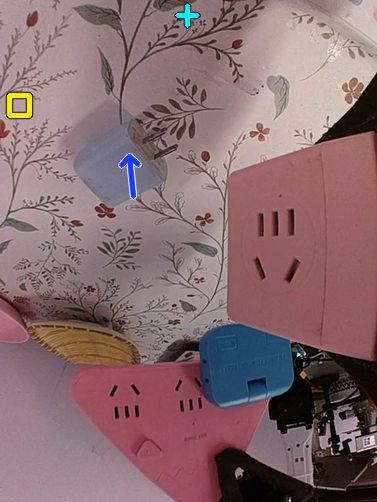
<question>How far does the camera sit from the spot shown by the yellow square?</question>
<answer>13.1 cm</answer>
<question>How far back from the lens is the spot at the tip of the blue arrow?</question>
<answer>13.8 cm</answer>
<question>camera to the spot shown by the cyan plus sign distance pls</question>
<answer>10.0 cm</answer>
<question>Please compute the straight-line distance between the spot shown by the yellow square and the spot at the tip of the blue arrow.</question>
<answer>8.7 cm</answer>
